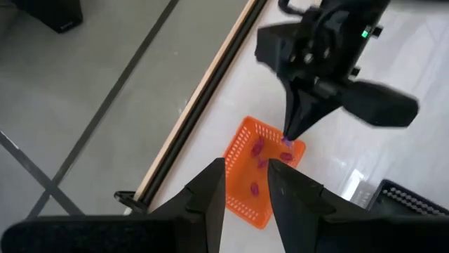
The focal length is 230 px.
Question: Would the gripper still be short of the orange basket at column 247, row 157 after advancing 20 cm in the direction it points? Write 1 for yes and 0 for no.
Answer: 1

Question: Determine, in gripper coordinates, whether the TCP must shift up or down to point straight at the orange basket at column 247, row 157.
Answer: down

